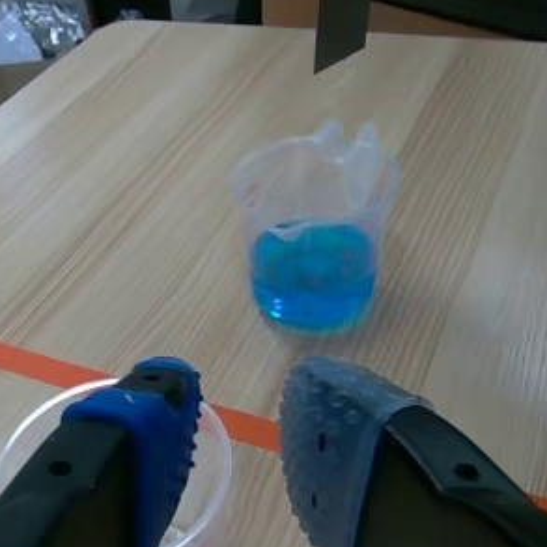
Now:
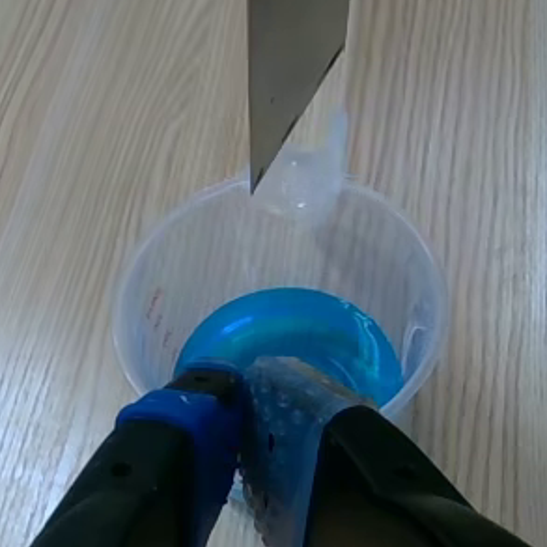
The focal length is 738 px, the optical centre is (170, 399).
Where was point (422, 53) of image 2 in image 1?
[445, 151]
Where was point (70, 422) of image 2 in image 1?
[182, 282]
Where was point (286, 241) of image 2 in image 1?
[329, 179]
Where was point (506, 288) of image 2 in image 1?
[460, 258]
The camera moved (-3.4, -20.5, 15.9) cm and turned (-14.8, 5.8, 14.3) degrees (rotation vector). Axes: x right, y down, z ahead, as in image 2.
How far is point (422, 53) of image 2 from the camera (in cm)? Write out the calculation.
Match in image 1: (445, 151)
Lens distortion: small
Without the rotation = (445, 151) rotated by (14.8, -5.8, -14.3) degrees = (294, -135)
Shift in y = -135 - 53 = -188 px
Pixels from centre = -135 - 399 = -534 px
Depth = (focal length * move down - pixels from centre * move ahead) / shift = (738 * (-20.5) - (-534) * 15.9) / (-188) = (-15129 - (-8490.6)) / (-188) = -6638.4 / (-188) = 35.3 cm
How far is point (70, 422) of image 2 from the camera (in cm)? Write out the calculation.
Match in image 1: (182, 282)
Lens distortion: small
Without the rotation = (182, 282) rotated by (14.8, -5.8, -14.3) degrees = (48, 85)
Shift in y = 85 - 422 = -337 px
Pixels from centre = 85 - 399 = -314 px
Depth = (focal length * move down - pixels from centre * move ahead) / shift = (738 * (-20.5) - (-314) * 15.9) / (-337) = (-15129 - (-4992.6)) / (-337) = -10136.4 / (-337) = 30.1 cm
